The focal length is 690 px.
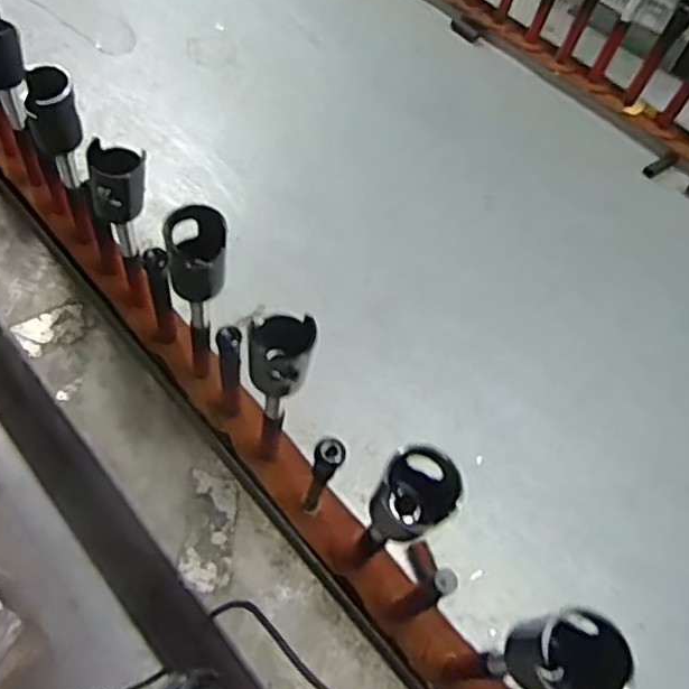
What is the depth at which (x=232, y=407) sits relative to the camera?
0.645 metres

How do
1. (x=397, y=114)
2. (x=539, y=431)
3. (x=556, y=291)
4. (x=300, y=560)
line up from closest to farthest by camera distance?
(x=300, y=560) → (x=539, y=431) → (x=556, y=291) → (x=397, y=114)

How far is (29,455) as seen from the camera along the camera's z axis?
811mm

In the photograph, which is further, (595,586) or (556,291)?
(556,291)

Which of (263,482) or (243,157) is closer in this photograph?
(263,482)

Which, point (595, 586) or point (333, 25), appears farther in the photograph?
point (333, 25)

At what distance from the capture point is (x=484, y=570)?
642mm

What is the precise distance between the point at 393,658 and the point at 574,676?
8.25 inches

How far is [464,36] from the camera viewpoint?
100.3 centimetres

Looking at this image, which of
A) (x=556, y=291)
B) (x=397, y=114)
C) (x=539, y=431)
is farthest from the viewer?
(x=397, y=114)

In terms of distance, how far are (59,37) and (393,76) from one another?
1.541 feet

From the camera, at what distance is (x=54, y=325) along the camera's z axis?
0.684 meters

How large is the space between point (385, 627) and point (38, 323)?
43.2 cm

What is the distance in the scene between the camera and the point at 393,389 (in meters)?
0.721

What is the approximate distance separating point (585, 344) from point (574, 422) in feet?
0.328

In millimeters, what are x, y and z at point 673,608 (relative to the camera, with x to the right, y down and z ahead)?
(277, 221, 667)

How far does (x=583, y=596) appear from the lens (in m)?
0.647

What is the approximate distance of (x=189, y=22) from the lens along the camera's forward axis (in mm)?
932

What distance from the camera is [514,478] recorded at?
2.233 ft

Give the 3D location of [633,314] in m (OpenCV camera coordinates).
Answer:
(0.313, -0.039, 0.808)

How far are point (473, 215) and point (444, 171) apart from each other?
0.072 m

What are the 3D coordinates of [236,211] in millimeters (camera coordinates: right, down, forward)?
(-124, -155, 772)

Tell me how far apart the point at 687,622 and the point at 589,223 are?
0.426 meters
